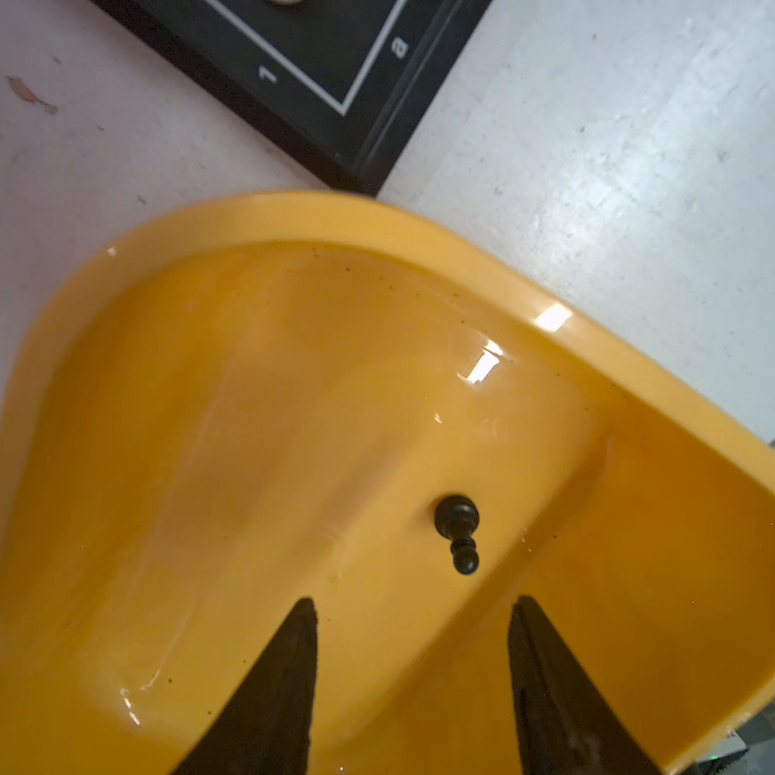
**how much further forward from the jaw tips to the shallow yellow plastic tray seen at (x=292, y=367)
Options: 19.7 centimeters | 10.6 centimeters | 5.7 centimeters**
5.7 centimeters

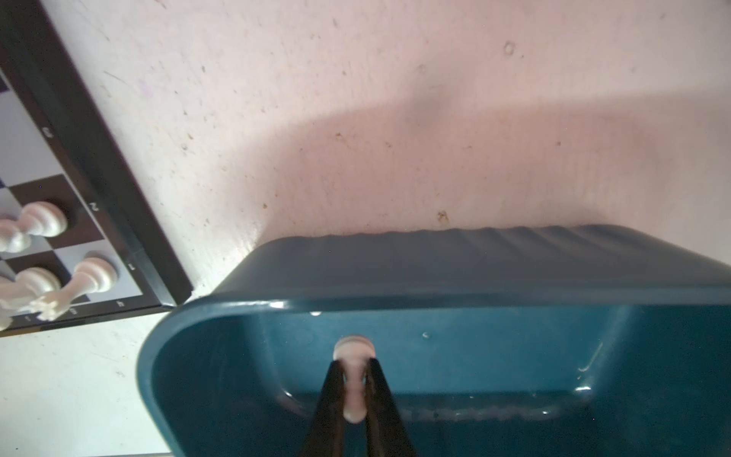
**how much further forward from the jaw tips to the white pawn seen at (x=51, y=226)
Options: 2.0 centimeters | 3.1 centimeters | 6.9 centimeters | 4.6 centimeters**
4.6 centimeters

